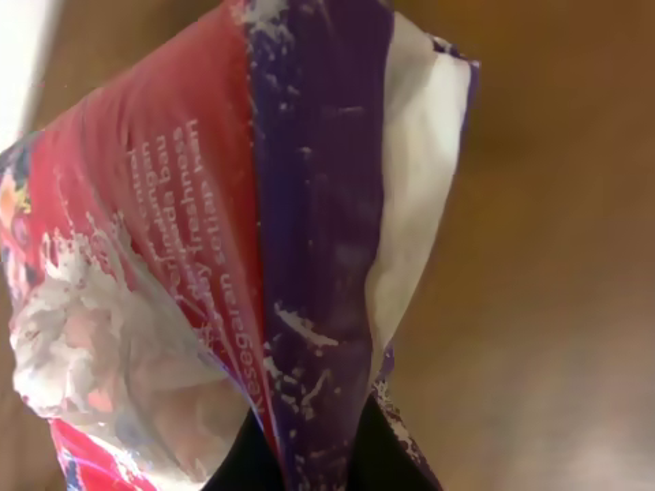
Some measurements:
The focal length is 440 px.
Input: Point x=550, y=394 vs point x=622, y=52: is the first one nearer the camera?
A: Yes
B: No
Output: B: No
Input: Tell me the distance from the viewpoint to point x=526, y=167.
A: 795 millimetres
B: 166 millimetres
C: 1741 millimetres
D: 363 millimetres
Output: B: 166 millimetres
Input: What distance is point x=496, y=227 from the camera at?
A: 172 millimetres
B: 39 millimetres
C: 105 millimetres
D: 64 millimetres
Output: A: 172 millimetres
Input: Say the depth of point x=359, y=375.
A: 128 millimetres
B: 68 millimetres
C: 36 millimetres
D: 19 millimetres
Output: B: 68 millimetres
